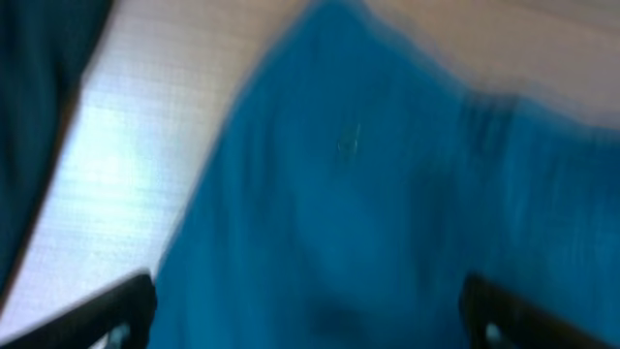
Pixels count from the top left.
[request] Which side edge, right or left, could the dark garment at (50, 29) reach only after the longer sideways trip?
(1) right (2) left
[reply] 1
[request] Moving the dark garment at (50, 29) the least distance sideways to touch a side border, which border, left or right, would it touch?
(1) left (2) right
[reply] 1
